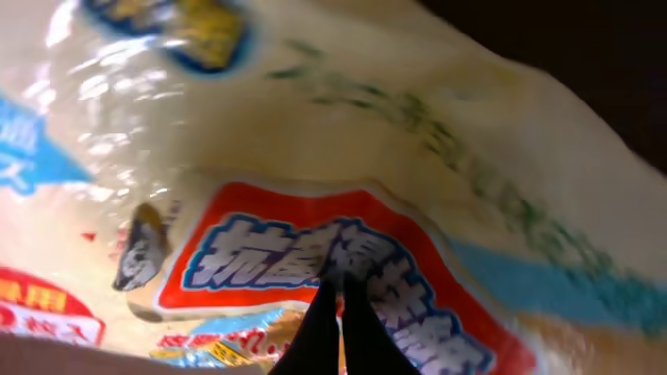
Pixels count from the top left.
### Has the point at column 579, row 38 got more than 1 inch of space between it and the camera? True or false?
true

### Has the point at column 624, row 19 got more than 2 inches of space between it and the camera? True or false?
true

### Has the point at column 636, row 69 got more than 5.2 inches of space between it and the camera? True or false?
false

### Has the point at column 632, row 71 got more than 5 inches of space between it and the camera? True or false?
false

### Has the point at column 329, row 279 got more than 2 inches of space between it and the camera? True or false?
true

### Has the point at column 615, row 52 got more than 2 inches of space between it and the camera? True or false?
true

